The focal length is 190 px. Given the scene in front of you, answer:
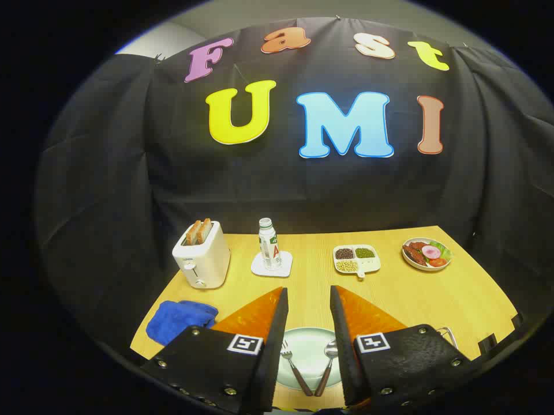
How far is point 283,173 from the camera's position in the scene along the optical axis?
55.2 centimetres

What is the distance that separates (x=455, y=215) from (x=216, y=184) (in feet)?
3.036

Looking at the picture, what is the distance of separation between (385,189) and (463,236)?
53.3 cm

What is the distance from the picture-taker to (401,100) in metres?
0.374

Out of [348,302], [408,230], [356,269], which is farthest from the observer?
[408,230]

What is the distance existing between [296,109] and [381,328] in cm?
56.2

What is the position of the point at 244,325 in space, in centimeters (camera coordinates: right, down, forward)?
(-2.0, 6.7, 7.4)

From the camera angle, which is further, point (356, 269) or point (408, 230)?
point (408, 230)

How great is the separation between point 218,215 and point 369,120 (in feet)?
1.989

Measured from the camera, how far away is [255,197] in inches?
23.51

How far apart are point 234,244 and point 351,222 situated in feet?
1.314

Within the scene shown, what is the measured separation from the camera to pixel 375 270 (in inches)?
15.16

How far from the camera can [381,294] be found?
0.308 metres

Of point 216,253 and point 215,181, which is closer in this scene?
point 216,253

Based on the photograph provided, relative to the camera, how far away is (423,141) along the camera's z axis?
415mm

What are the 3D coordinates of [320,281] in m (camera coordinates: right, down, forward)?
(0.095, 0.199, 0.392)

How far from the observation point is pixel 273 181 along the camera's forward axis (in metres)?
0.567

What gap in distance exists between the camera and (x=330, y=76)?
1.286 ft

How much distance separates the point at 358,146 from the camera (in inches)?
18.74

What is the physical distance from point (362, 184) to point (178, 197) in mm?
656

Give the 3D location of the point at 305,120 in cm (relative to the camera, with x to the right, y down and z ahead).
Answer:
(7.1, -28.5, 47.3)

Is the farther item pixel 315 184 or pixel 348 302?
pixel 315 184

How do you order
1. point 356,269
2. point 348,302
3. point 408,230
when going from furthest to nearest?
point 408,230
point 356,269
point 348,302
